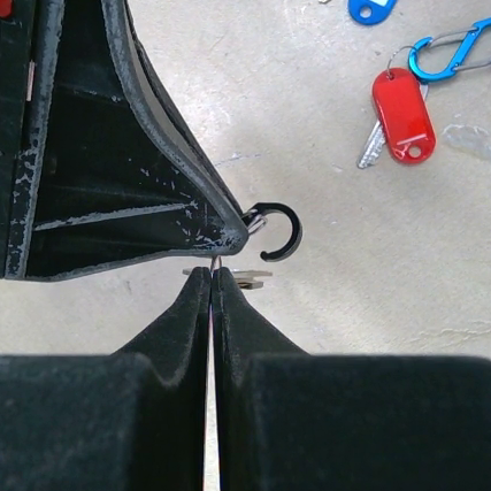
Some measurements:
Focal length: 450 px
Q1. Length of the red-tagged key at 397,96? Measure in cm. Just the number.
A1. 4.8

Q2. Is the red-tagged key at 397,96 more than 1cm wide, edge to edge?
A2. yes

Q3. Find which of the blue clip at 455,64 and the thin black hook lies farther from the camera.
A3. blue clip

